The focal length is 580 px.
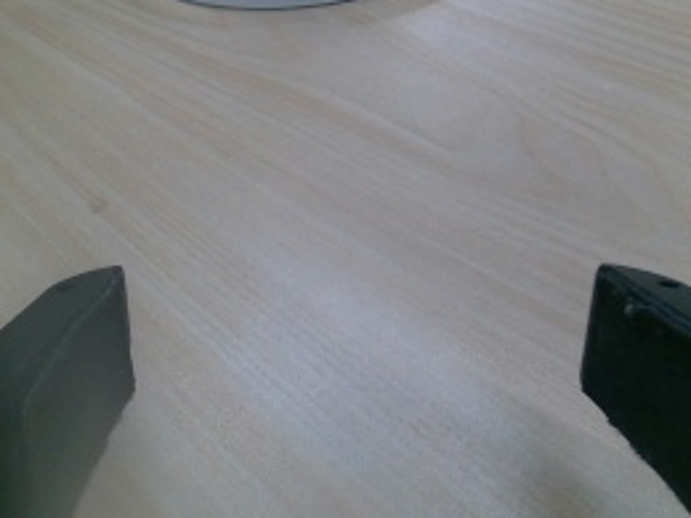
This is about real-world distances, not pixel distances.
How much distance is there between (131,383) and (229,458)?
0.119 ft

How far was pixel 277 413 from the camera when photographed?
0.13 metres

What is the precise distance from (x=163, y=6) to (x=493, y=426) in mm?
211

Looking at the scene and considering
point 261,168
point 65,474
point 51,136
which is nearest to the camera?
point 65,474

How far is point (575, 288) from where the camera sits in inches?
5.66

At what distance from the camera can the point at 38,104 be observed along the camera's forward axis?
8.28 inches

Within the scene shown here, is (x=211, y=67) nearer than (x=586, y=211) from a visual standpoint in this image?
No

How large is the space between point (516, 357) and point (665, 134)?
0.08 meters

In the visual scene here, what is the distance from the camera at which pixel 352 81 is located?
7.74 inches

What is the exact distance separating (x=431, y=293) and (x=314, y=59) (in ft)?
0.34

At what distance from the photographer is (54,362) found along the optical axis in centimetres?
7.0

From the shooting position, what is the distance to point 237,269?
15.8 centimetres

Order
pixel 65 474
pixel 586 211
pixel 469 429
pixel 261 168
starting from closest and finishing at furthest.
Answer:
pixel 65 474 → pixel 469 429 → pixel 586 211 → pixel 261 168

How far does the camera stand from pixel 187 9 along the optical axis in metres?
0.23

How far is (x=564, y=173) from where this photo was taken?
0.16 meters

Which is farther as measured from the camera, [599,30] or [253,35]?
[253,35]

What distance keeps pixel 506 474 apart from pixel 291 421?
0.05 meters

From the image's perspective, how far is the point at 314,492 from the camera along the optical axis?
12.3 centimetres

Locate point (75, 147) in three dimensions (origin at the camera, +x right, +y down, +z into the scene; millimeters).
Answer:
(-94, -39, 194)

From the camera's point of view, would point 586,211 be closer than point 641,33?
Yes

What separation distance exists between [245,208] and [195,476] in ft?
0.25

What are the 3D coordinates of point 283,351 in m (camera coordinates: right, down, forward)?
(-0.016, 0.023, 0.142)

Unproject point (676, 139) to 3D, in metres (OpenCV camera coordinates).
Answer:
(0.091, -0.033, 0.167)
